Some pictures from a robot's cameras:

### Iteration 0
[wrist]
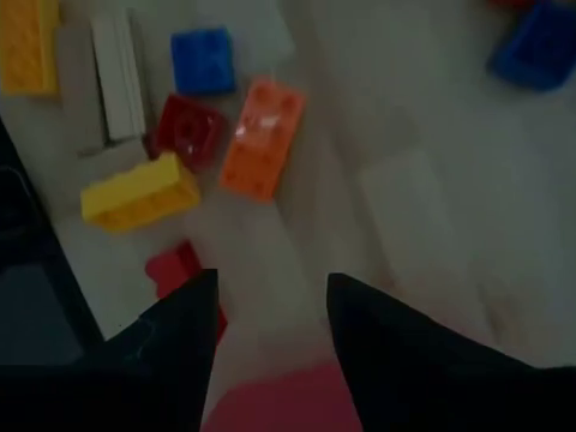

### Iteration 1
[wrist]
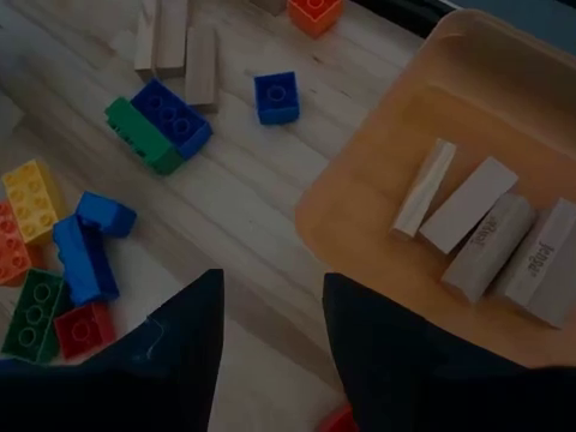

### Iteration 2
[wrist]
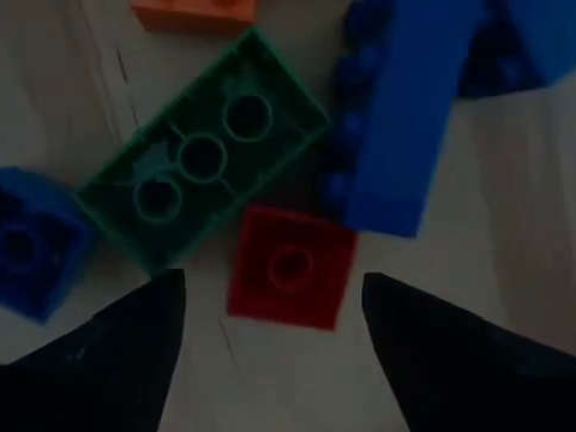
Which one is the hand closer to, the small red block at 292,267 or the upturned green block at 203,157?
The small red block is the nearer one.

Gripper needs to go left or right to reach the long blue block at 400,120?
Going by the photo, right.

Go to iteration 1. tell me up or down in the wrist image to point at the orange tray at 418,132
Nudge it up.

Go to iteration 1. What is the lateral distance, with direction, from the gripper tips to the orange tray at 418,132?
Looks like 126 mm to the right.

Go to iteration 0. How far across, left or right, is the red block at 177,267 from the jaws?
Should be 48 mm to the left.

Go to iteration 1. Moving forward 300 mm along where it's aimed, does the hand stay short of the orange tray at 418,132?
no

